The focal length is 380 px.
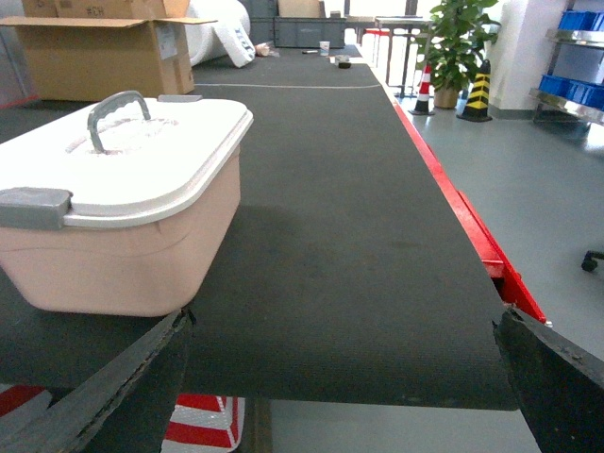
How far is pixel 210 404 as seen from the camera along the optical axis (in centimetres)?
88.9

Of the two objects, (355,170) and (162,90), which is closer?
(355,170)

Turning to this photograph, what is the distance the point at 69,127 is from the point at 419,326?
18.41 inches

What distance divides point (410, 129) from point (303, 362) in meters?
0.819

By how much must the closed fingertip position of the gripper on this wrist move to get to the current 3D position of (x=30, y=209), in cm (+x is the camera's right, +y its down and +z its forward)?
(-22.3, -4.2, 18.9)

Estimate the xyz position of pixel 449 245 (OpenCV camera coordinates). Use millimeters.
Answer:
(201, 17, 537)

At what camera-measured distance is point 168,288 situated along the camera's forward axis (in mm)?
376

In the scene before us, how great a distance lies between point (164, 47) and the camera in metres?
1.222

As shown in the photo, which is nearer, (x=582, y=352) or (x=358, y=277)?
(x=582, y=352)

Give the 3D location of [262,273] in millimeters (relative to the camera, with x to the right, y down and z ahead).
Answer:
(-57, 50, 478)

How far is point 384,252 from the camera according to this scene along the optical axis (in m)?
0.521

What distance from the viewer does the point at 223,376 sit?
0.384 metres

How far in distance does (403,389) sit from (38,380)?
14.75 inches

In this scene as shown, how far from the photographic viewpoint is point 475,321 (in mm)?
408

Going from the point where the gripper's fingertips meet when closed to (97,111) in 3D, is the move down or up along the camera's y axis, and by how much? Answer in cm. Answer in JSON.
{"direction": "up", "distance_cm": 14.7}

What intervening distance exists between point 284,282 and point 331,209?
0.204 meters

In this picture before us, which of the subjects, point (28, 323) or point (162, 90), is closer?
point (28, 323)

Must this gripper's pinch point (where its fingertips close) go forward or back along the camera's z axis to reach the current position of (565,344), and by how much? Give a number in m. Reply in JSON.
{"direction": "back", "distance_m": 0.023}

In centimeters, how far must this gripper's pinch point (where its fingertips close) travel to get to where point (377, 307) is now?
33.8

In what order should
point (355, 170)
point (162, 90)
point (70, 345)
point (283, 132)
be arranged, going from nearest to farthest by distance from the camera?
point (70, 345)
point (355, 170)
point (283, 132)
point (162, 90)

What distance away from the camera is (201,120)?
481mm

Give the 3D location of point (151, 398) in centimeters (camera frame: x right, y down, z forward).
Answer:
(-3.4, 3.6, 8.3)

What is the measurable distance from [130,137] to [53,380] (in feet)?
0.883

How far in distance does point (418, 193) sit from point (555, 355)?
63.3 cm

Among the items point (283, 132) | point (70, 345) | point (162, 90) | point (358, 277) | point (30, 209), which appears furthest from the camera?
point (162, 90)

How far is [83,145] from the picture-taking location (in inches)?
15.72

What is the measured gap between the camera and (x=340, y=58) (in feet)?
6.969
